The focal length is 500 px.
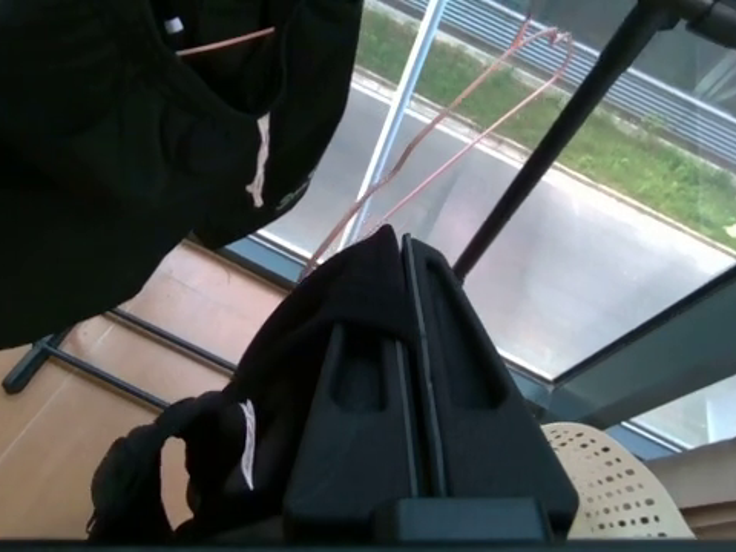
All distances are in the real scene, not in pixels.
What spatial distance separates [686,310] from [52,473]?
141.9 centimetres

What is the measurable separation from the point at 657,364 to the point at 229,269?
113.6 cm

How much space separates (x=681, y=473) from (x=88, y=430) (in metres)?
1.344

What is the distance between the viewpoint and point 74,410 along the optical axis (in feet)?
3.811

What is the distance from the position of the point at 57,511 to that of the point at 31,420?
0.722ft

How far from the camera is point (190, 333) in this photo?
4.420 ft

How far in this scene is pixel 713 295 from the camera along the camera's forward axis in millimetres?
997

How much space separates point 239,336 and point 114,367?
1.058 ft

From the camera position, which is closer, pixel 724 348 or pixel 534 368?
pixel 724 348

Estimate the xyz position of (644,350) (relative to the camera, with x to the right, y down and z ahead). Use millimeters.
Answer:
(632, 169, 1134)

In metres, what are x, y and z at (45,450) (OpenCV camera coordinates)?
(-0.725, 0.392, 1.098)

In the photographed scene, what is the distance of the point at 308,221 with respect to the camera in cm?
141.5

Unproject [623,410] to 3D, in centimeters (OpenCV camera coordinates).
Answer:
(59.3, 31.1, 115.3)

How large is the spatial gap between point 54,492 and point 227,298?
2.029ft

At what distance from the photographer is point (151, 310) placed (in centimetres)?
135.4

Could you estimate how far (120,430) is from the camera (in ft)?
3.794

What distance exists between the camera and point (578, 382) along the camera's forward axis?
1366mm

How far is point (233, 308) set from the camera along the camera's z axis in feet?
4.660

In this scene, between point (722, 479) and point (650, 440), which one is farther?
point (650, 440)

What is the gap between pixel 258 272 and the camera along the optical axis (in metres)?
1.487

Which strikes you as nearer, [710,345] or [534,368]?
[710,345]
